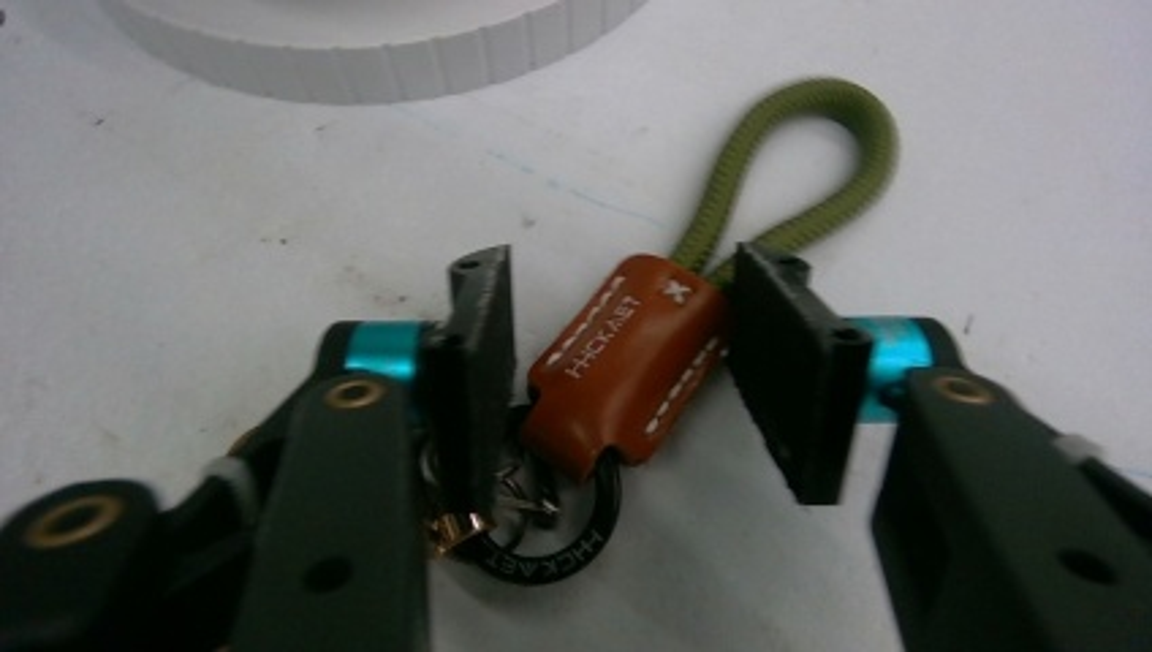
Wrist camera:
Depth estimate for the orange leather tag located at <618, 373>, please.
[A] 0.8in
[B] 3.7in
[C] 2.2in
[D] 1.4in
B
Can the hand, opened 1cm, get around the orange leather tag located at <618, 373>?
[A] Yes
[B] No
B
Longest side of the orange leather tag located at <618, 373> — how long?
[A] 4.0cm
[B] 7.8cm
A
